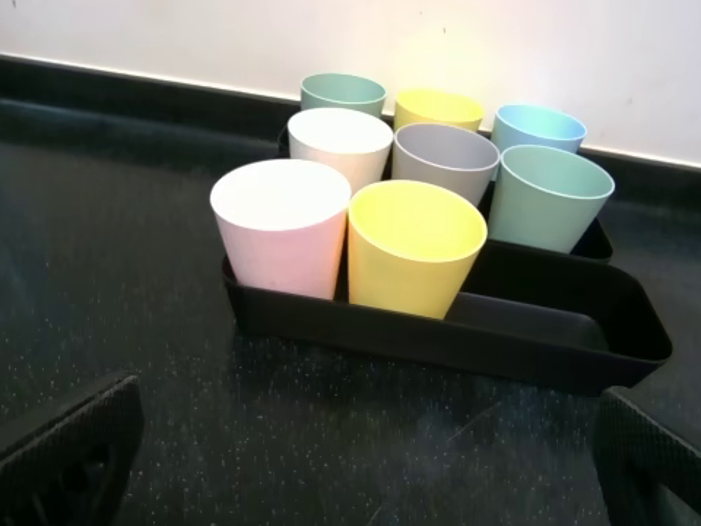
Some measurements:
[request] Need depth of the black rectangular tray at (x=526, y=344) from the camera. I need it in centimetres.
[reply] That's 25.7 cm.
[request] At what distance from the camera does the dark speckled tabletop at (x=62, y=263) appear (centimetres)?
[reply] 32.6 cm, roughly.
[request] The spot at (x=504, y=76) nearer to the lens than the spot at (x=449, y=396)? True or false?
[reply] false
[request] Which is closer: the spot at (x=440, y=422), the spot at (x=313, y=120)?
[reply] It's the spot at (x=440, y=422).
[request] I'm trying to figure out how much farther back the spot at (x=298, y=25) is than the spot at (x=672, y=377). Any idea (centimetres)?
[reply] That's about 15.4 cm.
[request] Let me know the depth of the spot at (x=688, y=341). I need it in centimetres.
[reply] It's roughly 33.1 cm from the lens.
